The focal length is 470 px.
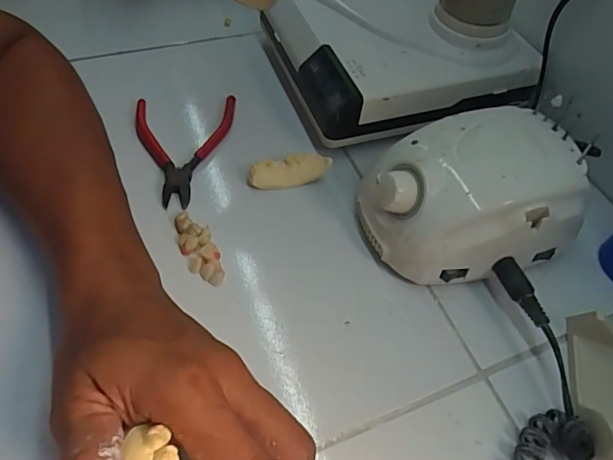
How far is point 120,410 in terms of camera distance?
0.216m

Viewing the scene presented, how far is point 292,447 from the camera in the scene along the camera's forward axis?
22.1 centimetres

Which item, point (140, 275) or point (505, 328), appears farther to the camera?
point (505, 328)

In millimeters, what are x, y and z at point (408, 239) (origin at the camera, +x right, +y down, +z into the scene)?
(68, 4, 316)

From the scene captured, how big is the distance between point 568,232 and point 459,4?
0.635 feet

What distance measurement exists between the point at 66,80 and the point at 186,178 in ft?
0.377

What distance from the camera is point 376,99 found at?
14.01 inches

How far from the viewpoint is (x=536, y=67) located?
0.390 metres

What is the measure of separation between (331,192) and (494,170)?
0.415ft

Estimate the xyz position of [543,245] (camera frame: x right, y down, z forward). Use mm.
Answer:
(163, 9, 329)

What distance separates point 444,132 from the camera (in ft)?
1.067

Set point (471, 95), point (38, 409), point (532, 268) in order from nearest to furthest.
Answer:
point (38, 409) → point (532, 268) → point (471, 95)

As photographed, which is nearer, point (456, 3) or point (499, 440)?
point (499, 440)

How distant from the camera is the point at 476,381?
31.0 centimetres

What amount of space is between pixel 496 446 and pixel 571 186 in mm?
165

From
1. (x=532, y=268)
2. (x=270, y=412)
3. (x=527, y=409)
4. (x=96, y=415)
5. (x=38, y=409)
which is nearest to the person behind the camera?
(x=96, y=415)

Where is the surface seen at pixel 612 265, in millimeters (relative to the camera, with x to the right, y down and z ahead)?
(225, 23, 354)

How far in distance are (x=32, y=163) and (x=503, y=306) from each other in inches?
13.12

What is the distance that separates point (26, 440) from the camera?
0.269m

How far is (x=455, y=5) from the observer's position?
1.186ft

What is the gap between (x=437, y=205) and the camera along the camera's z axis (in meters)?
0.305

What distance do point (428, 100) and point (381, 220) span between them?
11.9 centimetres

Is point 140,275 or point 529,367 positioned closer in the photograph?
point 140,275
